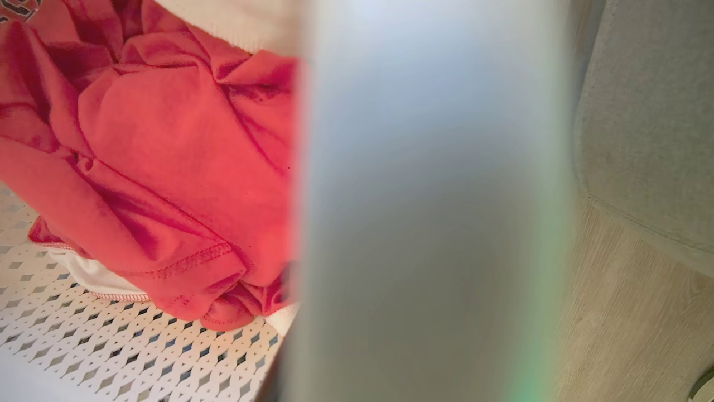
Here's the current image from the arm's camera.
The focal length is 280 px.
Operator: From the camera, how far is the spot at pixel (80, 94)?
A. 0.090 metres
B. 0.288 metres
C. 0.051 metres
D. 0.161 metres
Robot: B. 0.288 metres
